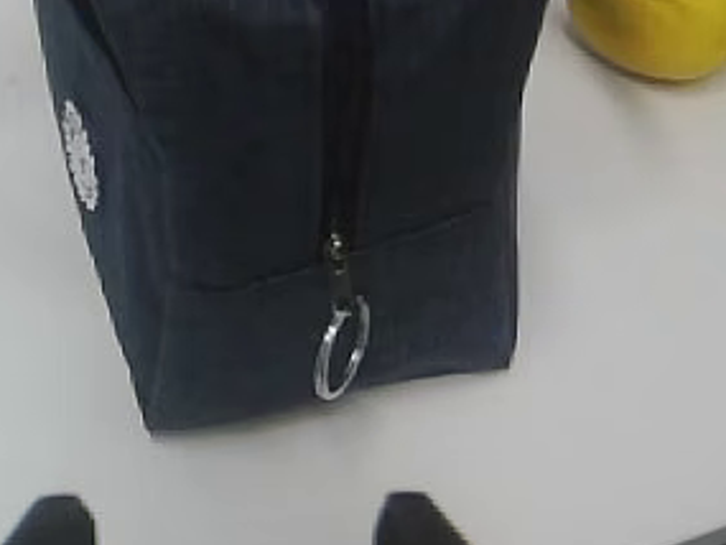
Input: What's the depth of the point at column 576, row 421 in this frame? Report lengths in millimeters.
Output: 369
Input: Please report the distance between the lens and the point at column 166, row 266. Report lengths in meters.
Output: 0.297
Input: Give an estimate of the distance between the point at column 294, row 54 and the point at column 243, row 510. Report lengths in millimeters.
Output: 143
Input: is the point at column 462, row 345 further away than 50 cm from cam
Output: no
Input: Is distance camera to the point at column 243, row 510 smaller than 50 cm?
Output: yes
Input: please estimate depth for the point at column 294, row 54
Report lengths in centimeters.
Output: 25.6
